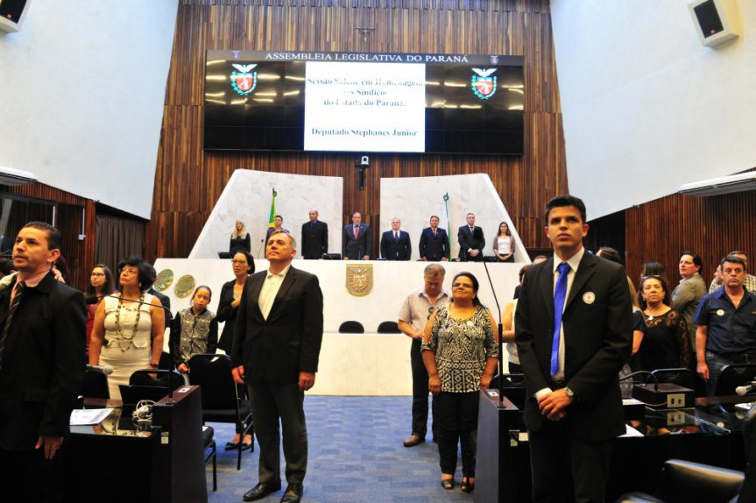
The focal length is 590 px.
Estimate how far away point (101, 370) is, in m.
2.896
